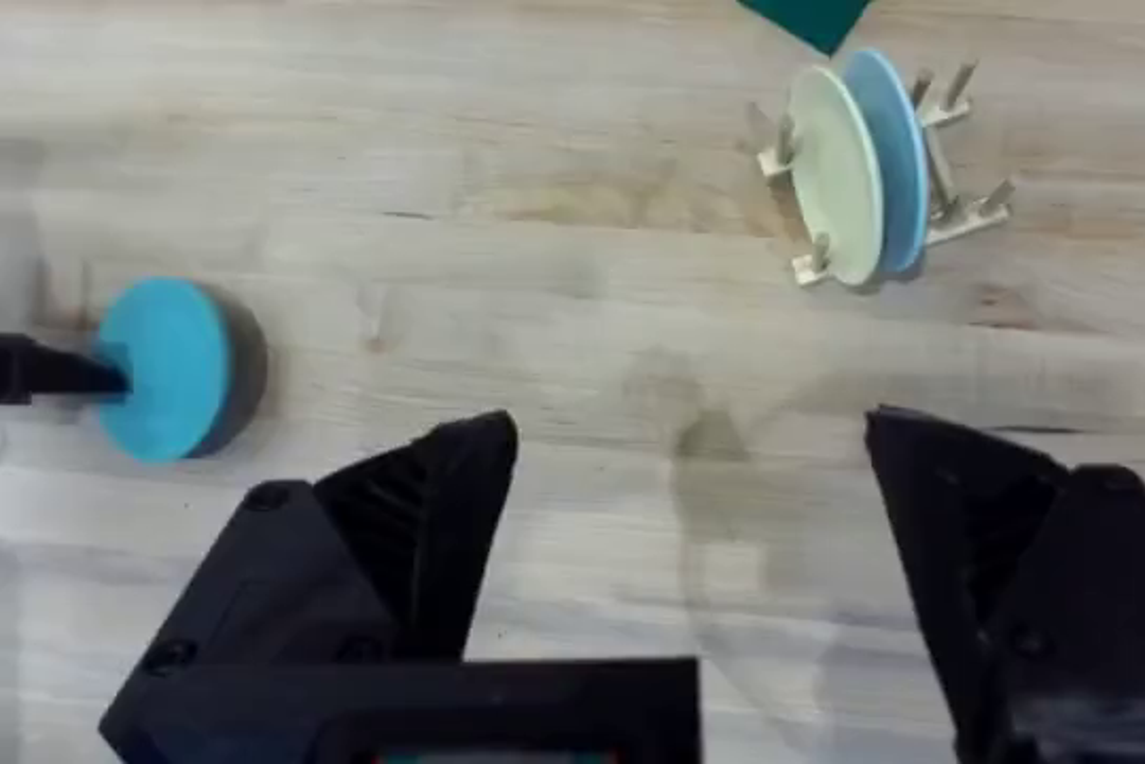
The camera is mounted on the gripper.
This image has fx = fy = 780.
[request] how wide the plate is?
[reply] about 9.0 cm
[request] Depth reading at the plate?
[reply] about 48.7 cm
